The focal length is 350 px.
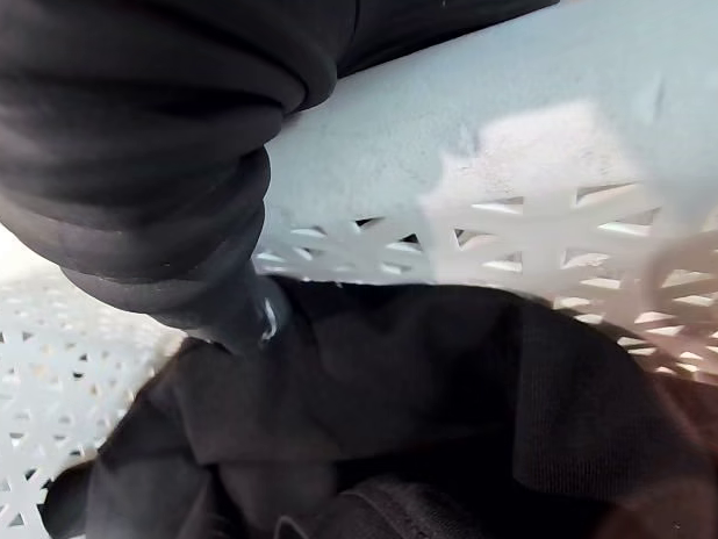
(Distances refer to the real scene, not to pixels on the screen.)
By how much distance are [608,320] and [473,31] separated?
9.0 cm

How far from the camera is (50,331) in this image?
16.9 centimetres

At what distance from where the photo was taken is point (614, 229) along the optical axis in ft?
0.262

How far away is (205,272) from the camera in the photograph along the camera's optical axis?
0.071 meters

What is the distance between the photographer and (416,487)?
10.2 cm

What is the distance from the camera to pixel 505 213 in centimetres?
8.0

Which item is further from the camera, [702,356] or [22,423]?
[22,423]

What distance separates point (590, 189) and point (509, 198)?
0.046 ft

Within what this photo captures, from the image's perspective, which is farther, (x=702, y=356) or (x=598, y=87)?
(x=702, y=356)

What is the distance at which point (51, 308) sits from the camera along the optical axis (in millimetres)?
167

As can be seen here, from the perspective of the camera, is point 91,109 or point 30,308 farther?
point 30,308

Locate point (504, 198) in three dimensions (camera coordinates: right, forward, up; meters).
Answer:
(0.030, 0.076, 0.015)

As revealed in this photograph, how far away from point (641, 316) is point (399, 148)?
9.0 centimetres

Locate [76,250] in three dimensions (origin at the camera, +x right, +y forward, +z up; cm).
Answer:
(-4.6, 5.6, 0.3)

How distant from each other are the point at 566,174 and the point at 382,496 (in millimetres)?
95

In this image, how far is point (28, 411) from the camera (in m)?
0.159

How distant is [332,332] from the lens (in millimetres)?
125

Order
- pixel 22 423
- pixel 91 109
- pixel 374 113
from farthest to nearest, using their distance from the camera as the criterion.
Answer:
pixel 22 423 > pixel 374 113 > pixel 91 109

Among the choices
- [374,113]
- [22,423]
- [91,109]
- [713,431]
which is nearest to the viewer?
[91,109]

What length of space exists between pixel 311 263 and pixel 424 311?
3.9 cm

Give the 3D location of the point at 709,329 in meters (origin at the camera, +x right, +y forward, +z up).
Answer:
(0.092, 0.096, -0.016)

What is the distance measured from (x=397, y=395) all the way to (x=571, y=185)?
0.080 m

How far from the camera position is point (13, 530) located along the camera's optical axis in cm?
14.8
